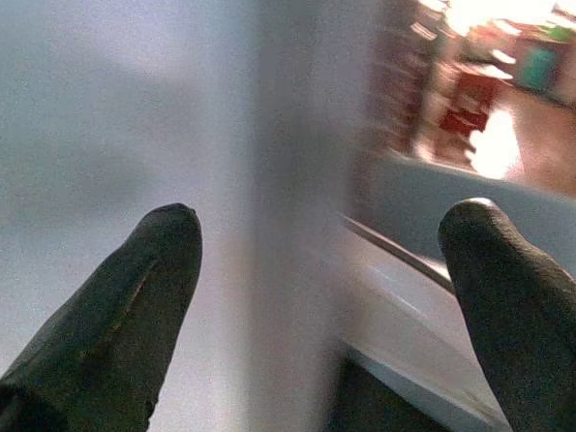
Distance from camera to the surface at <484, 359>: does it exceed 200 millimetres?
no
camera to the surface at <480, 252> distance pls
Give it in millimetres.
84 millimetres
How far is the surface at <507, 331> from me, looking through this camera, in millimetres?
73 millimetres
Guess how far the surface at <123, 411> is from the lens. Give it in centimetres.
6.4 centimetres
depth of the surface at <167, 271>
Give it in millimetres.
74 millimetres
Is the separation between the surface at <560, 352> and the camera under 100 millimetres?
yes
